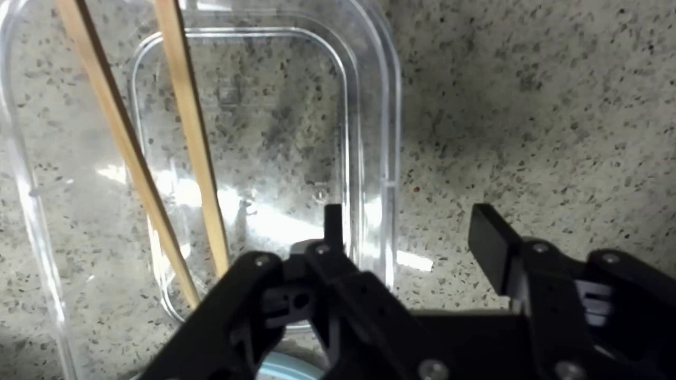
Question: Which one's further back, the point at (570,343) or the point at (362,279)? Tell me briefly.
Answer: The point at (362,279) sits farther back.

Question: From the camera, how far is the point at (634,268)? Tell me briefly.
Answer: About 11.3 cm from the camera.

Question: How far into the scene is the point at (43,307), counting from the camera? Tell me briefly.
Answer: Looks like 20.4 cm.

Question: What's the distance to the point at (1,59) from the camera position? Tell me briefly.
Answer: About 17.0 cm from the camera.

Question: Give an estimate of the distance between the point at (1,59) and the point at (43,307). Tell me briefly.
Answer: ~12.4 cm

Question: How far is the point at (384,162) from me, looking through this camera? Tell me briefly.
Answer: 19.3 cm, roughly.

